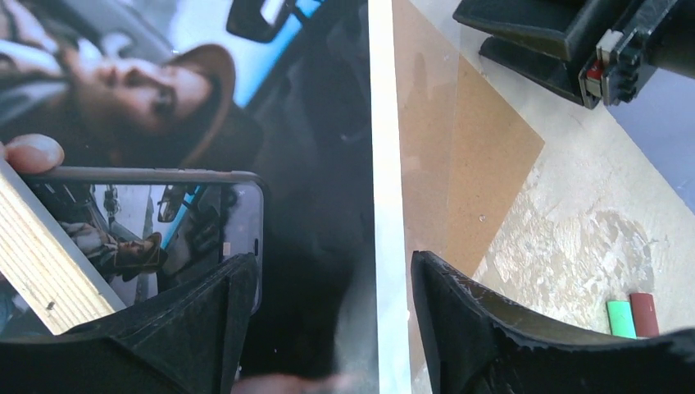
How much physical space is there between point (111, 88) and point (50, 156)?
38mm

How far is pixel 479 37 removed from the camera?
0.859 ft

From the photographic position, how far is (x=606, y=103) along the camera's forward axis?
19.9 cm

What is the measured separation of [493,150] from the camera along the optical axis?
23.7cm

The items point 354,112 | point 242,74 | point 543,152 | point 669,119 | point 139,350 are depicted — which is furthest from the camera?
point 669,119

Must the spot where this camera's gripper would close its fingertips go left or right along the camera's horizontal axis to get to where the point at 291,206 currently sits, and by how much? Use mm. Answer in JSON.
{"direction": "left", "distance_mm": 22}

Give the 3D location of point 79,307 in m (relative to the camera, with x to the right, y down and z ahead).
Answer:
(-0.090, 0.035, 0.115)

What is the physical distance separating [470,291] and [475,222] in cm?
12.4

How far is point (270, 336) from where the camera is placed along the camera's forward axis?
0.155 meters

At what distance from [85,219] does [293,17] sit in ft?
0.482

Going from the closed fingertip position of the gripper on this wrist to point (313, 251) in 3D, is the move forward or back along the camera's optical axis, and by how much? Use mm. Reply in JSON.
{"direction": "forward", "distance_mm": 24}

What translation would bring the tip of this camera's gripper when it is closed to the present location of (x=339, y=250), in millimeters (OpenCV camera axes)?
(1, 0, 29)

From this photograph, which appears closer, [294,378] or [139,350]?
[139,350]

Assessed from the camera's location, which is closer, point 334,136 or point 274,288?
point 274,288

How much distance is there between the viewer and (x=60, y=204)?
0.452 feet

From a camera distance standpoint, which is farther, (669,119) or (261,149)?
(669,119)

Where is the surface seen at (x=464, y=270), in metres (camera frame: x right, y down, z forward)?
(0.065, 0.040, 0.204)

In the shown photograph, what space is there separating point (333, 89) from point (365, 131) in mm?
30

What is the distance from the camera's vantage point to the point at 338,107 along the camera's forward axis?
7.76 inches

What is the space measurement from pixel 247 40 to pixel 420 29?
119 millimetres

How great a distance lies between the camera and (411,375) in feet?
0.583

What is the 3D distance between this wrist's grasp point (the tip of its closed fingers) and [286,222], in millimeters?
36

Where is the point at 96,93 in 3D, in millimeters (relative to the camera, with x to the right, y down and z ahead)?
(-112, -46, 152)

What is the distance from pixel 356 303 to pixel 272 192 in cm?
6.8

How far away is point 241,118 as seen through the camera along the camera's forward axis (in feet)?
0.572

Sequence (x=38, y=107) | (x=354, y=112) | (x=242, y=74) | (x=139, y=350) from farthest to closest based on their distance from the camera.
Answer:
1. (x=354, y=112)
2. (x=242, y=74)
3. (x=38, y=107)
4. (x=139, y=350)

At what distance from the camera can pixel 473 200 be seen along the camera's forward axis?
8.62 inches
